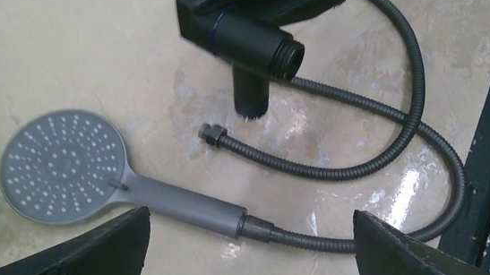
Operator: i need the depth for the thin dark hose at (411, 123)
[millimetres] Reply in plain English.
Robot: About 360 mm.
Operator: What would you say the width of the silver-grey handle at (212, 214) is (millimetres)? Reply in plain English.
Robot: About 29 mm.
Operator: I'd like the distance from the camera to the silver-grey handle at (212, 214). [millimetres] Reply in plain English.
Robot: Its depth is about 320 mm.
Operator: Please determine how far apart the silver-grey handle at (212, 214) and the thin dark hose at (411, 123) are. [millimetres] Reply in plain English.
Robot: Looks like 221 mm.
